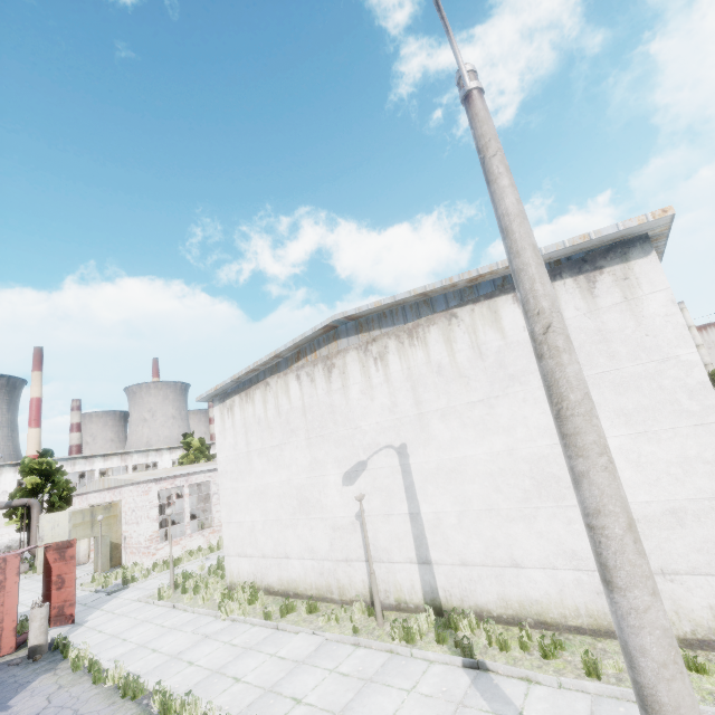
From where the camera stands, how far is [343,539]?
1152 centimetres

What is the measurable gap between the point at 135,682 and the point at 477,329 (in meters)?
11.8

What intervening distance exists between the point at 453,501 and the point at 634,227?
756 cm

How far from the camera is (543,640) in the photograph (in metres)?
7.14

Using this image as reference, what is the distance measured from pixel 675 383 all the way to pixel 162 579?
73.3 ft

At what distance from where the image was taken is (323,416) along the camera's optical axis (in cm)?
1252

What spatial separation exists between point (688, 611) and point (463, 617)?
174 inches

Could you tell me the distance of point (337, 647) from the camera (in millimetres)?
8891

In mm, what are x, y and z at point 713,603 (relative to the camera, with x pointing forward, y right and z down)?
(6551, 6520, 4514)

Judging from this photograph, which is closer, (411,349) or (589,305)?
(589,305)

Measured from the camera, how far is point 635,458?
7406mm

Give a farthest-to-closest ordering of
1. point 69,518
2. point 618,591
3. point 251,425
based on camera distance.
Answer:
point 69,518 → point 251,425 → point 618,591

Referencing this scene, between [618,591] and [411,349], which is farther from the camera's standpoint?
[411,349]

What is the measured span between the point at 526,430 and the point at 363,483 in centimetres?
518

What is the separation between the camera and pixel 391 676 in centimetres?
742

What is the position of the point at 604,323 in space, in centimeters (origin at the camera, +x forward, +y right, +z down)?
(794, 550, -76)

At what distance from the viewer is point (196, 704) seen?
23.9 ft

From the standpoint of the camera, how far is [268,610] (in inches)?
440

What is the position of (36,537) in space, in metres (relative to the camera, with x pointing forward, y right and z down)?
(27.94, -25.10, 14.10)

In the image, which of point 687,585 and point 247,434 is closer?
point 687,585

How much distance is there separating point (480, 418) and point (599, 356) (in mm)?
3019

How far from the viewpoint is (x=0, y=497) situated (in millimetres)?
40500

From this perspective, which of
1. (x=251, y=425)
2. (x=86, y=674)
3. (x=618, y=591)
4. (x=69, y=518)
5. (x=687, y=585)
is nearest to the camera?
(x=618, y=591)
